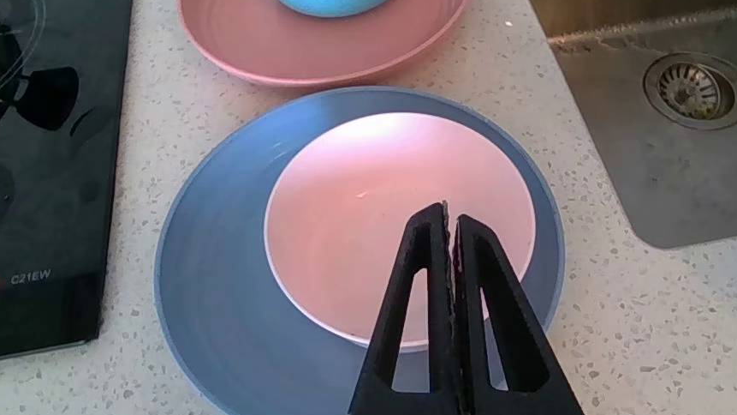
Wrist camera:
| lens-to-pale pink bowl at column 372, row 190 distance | 29.1 cm. |
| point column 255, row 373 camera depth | 25.0 cm. |
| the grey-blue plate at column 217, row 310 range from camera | 26.9 cm. |
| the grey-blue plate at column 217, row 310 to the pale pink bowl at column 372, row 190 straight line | 9.8 cm. |
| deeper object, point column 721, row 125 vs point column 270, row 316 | Point column 721, row 125. |
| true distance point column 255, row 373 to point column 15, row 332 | 13.3 cm. |
